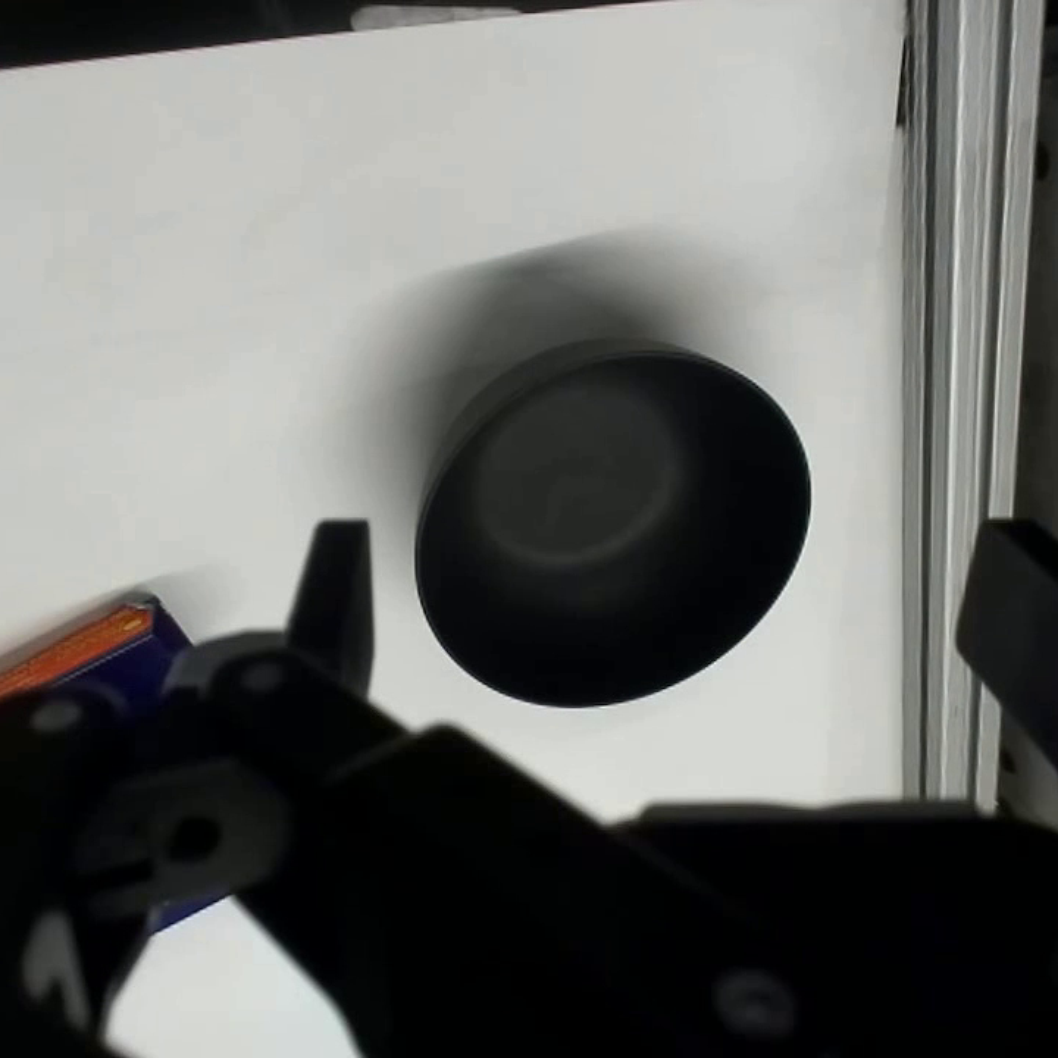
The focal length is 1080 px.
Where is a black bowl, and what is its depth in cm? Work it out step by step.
Position in the image: (614, 509)
Edges: (436, 469), (783, 585)
Size in pixels = sqrt((783 - 436)^2 + (585 - 469)^2) = 366 px
Real size ≈ 15.1 cm
Depth = focal length * real size / size in pixels = 1080 * 15.1 / 366 = 44.6 cm
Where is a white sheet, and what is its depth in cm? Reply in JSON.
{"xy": [0, 328], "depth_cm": 40.1}
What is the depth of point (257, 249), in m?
0.406
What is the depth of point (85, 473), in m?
0.432
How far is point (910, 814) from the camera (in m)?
0.095
